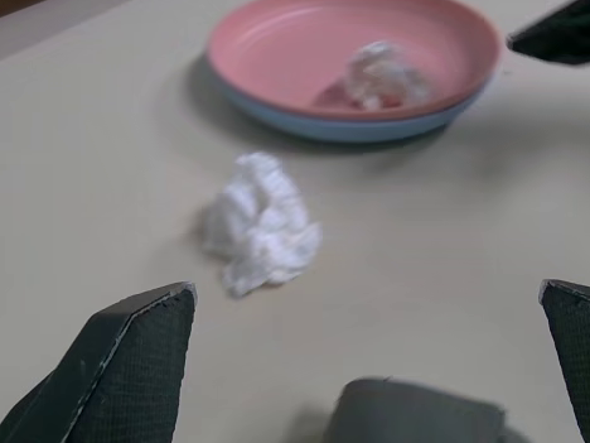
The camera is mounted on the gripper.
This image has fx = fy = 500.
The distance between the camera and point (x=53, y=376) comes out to 64 millimetres.
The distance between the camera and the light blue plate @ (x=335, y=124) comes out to 276 millimetres.
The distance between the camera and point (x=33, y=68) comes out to 381 millimetres.
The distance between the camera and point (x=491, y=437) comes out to 128 millimetres.
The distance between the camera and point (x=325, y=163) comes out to 283 millimetres.
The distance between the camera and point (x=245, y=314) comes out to 206 millimetres.
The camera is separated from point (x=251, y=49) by 361 millimetres.
